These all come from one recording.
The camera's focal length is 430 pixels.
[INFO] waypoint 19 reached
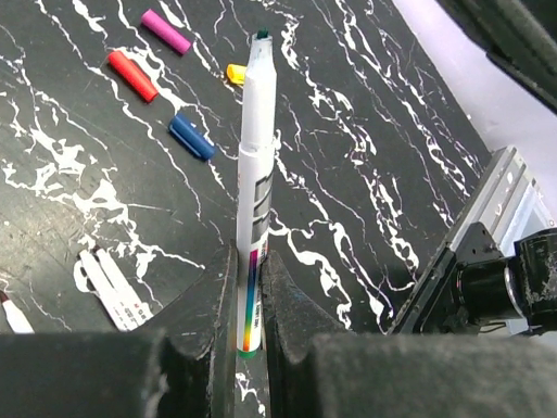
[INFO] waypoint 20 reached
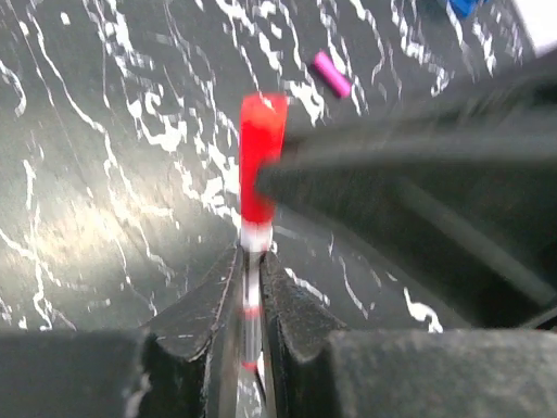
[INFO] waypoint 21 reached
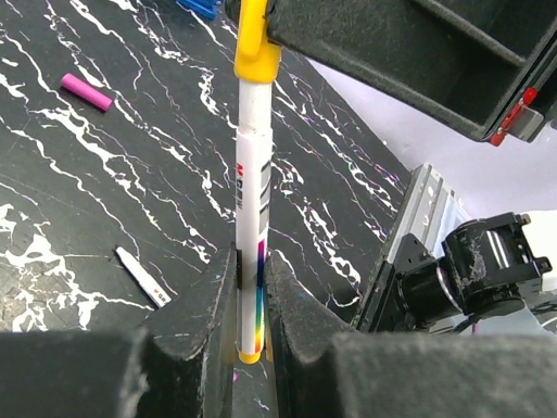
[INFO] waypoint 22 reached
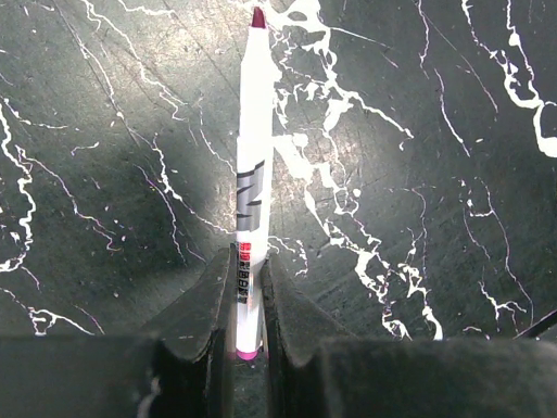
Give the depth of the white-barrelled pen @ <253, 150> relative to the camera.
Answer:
about 11.3 cm
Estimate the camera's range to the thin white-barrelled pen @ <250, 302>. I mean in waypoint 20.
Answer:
about 14.3 cm
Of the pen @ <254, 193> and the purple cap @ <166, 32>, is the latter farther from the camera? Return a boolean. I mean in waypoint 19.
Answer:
true
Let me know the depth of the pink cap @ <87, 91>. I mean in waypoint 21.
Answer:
about 34.8 cm
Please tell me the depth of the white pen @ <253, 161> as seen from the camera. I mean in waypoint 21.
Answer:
about 11.6 cm
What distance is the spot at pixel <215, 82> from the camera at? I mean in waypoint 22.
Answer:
about 20.1 cm
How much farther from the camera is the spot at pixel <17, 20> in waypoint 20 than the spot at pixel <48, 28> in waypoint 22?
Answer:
7.8 cm
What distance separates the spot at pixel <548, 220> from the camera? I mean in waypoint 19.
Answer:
about 66.3 cm
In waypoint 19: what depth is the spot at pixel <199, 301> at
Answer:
about 9.7 cm
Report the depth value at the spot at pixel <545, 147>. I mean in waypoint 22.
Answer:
about 26.1 cm
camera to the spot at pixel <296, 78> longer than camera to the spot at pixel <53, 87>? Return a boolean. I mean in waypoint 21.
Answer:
true
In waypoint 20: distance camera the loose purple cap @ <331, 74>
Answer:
about 36.8 cm
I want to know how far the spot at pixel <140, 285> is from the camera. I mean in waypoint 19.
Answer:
about 27.4 cm
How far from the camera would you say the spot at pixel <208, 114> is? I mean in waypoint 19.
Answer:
about 34.6 cm
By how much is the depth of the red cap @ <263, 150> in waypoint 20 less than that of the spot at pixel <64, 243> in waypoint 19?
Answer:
14.1 cm
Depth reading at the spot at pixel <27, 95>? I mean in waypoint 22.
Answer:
about 18.0 cm
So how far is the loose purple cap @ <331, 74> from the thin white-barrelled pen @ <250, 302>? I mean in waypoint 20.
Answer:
about 27.4 cm
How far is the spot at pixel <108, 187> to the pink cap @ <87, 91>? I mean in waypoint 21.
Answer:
about 8.8 cm
